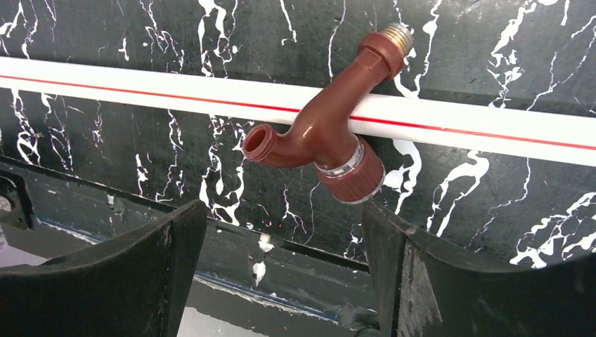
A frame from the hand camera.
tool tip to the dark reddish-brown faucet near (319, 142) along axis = 3.2 centimeters
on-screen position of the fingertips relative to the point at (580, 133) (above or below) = below
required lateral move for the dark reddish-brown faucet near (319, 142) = right
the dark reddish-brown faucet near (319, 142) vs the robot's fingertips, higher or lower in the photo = higher
